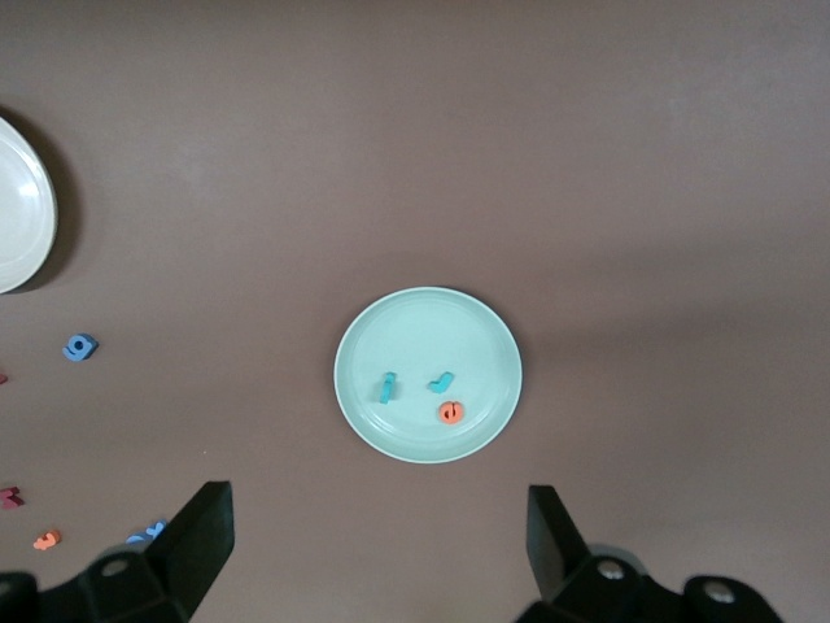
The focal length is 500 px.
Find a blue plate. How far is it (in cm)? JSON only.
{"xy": [419, 334], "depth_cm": 54.3}
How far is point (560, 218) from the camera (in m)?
0.51
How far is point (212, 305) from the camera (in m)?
0.55
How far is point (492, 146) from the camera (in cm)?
49.8
